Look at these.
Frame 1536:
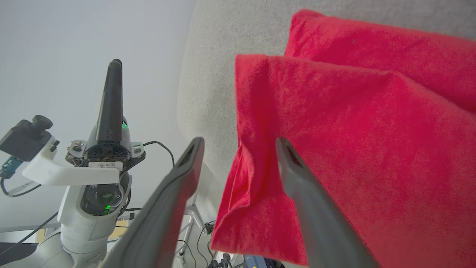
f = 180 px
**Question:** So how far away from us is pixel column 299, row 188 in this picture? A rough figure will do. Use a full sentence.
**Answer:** Pixel column 299, row 188 has a depth from the camera of 3 inches.

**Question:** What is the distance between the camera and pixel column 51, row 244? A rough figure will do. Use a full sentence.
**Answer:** From the viewpoint of this photo, pixel column 51, row 244 is 11 inches away.

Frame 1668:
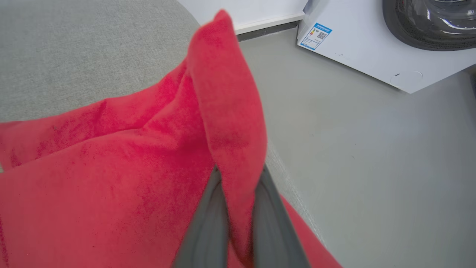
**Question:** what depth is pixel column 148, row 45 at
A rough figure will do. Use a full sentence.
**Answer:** Along the camera's viewing axis, pixel column 148, row 45 is 8 inches out.

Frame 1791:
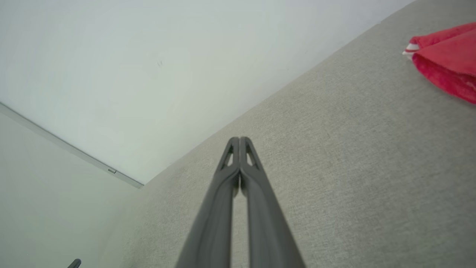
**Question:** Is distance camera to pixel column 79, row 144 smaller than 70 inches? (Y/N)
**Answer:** Y.

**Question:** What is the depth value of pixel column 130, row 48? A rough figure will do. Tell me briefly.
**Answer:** The scene depth at pixel column 130, row 48 is 23 inches.

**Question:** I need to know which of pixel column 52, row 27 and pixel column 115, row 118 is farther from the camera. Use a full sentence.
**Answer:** As for pixel column 52, row 27 and pixel column 115, row 118, the farther away is pixel column 115, row 118.

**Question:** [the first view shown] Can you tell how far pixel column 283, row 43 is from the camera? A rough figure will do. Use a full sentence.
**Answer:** The z-distance from the camera to pixel column 283, row 43 is 7 inches.

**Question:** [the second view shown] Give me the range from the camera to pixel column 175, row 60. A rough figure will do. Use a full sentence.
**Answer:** The distance from the camera to pixel column 175, row 60 is 8 inches.

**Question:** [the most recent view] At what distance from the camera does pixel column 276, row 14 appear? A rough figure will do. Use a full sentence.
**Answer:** The distance between the lens and pixel column 276, row 14 is 20 inches.

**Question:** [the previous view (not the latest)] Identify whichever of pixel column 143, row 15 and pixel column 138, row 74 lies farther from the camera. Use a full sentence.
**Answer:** Of the pair pixel column 143, row 15 and pixel column 138, row 74, the one farther out is pixel column 143, row 15.

